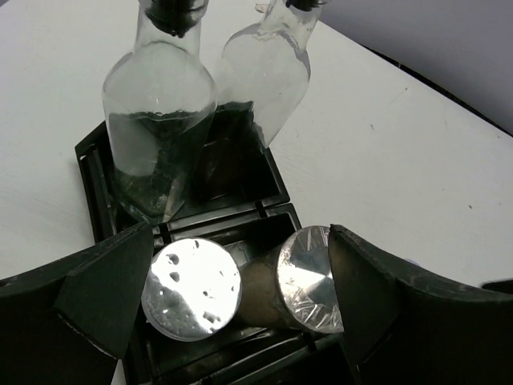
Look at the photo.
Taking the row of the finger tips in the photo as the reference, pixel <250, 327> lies below it.
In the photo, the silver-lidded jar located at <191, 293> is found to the left of the gripper.
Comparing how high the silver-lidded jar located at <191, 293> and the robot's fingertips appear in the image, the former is lower.
